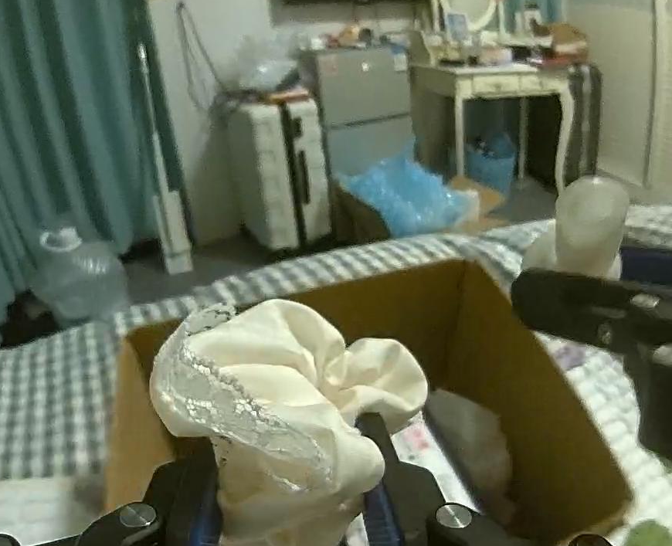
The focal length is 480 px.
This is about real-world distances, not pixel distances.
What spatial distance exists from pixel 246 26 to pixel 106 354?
170.0 cm

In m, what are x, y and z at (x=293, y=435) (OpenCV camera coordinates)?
(-0.008, 0.031, 0.088)

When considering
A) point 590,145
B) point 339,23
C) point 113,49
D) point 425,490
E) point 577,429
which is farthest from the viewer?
point 590,145

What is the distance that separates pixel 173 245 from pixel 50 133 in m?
0.683

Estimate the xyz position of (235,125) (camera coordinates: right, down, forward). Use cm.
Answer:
(-35.5, -53.8, 164.4)

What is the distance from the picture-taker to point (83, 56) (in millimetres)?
1524

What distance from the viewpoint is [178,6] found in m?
1.557

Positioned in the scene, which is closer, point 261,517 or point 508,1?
point 261,517

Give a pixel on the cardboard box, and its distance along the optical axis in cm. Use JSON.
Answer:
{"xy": [544, 405], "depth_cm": 20.7}

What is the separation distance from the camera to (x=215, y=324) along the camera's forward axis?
0.101 metres

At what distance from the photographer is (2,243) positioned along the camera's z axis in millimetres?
1554

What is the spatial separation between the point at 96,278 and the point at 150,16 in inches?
41.13

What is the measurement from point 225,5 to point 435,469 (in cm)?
187.1

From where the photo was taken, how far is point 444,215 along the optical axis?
1.477m

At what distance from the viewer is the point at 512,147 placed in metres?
1.999

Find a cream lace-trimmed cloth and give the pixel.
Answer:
(281, 397)

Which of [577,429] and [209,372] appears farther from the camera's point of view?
[577,429]

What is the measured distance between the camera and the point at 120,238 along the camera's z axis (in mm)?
1852

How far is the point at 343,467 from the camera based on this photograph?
89 mm
